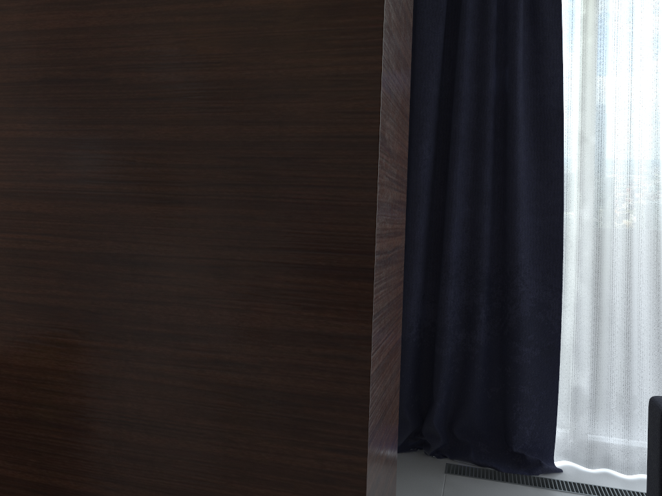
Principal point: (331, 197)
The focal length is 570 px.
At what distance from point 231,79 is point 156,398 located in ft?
2.46

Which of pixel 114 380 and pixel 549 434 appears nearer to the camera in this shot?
pixel 114 380

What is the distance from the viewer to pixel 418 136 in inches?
109

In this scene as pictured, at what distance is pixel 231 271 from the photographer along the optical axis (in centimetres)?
127

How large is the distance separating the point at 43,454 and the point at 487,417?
6.59 feet

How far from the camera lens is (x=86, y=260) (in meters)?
1.37

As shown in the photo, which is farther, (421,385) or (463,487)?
(421,385)

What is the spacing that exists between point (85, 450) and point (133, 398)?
18 centimetres

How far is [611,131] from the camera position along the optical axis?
268cm

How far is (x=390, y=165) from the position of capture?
1.34 m

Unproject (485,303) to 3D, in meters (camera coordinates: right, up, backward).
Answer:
(0.73, -0.50, -2.70)

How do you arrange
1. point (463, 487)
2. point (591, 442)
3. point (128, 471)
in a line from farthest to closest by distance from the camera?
point (591, 442) → point (463, 487) → point (128, 471)

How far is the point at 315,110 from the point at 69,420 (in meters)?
0.94

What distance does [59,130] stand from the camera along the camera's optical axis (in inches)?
55.4

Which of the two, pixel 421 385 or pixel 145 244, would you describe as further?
pixel 421 385

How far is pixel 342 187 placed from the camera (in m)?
1.21

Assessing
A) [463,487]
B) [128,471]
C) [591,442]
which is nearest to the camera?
[128,471]

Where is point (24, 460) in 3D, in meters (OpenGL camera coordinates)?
(-0.75, -0.64, -1.39)

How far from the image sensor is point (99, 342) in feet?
4.43

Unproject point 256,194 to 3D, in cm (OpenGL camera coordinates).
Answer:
(-17, 1, -126)

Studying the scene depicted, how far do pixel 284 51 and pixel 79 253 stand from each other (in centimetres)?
69

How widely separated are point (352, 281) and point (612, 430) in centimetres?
208

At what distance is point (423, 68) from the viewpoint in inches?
109
